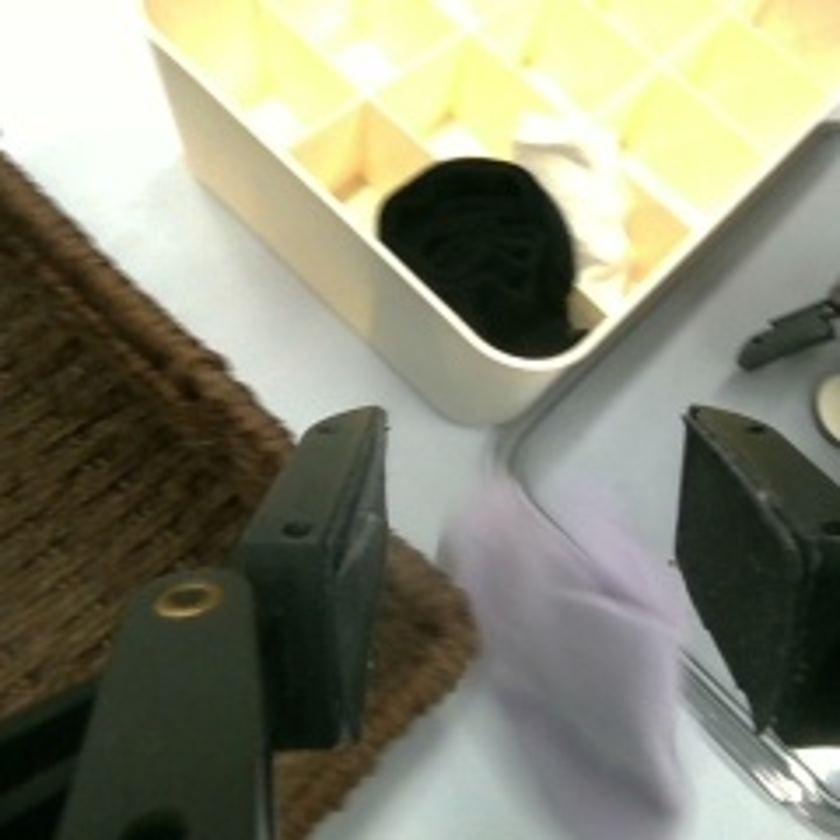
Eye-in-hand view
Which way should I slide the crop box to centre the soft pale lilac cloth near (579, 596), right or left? Right
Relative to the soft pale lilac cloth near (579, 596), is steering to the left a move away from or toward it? Away from
